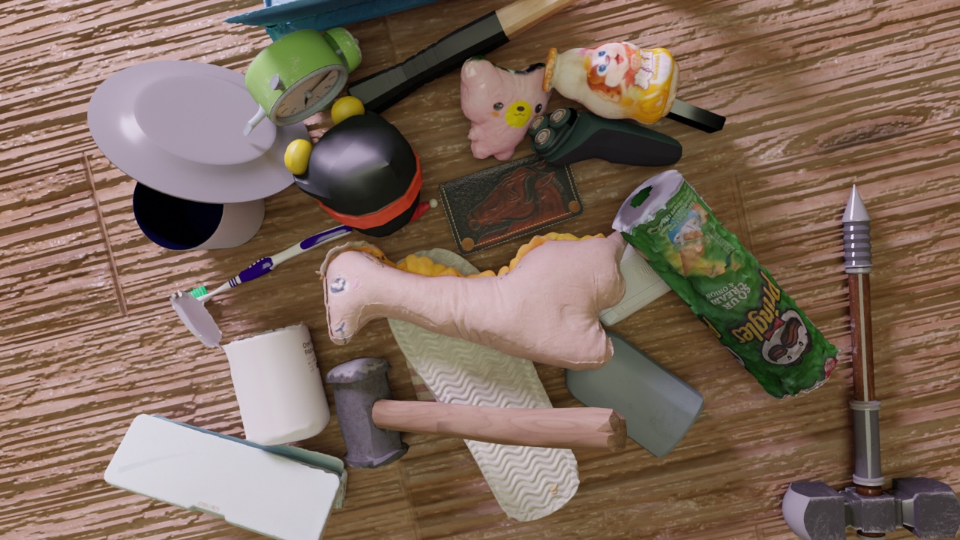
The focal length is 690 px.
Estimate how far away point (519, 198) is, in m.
0.635
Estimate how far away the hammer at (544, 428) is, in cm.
54.6
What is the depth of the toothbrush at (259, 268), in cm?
66.2
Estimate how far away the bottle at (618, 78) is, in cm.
57.6
